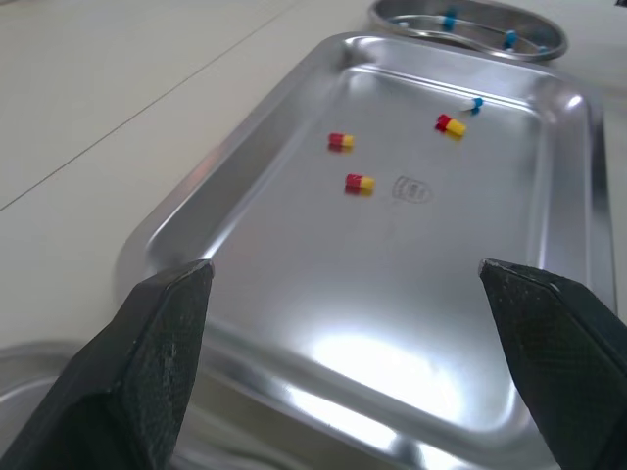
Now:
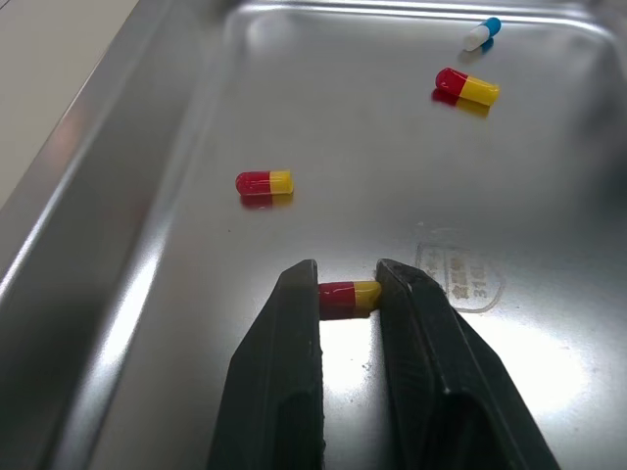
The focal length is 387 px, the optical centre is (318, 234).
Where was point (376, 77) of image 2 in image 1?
[409, 113]
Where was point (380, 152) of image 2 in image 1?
[398, 142]
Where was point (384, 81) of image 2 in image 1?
[412, 116]
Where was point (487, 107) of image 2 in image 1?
[460, 136]
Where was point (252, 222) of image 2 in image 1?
[332, 154]
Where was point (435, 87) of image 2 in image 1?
[437, 123]
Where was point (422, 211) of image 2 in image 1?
[408, 167]
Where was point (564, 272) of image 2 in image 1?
[460, 199]
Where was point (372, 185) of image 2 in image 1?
[389, 153]
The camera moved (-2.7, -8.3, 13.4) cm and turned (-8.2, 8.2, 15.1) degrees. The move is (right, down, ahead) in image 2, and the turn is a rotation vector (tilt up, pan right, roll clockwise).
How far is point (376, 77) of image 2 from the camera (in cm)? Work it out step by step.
In image 1: (409, 113)
Lens distortion: small
Corrected for the turn = (409, 113) rotated by (8.2, -8.2, -15.1) degrees = (313, 39)
Disparity in x = 313 - 376 = -63 px
Pixels from centre = 313 - 318 = -5 px
Depth = (focal length × move right - pixels from centre × move ahead) / disparity = (387 × (-2.7) - (-5) × 13.4) / (-63) = (-1044.9 - (-67)) / (-63) = -977.9 / (-63) = 15.5 cm
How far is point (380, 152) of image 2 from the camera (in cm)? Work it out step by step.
In image 1: (398, 142)
Lens distortion: small
Corrected for the turn = (398, 142) rotated by (8.2, -8.2, -15.1) degrees = (310, 72)
Disparity in y = 72 - 152 = -80 px
Pixels from centre = 72 - 234 = -162 px
Depth = (focal length × move down - pixels from centre × move ahead) / disparity = (387 × (-8.3) - (-162) × 13.4) / (-80) = (-3212.1 - (-2170.8)) / (-80) = -1041.3 / (-80) = 13.0 cm
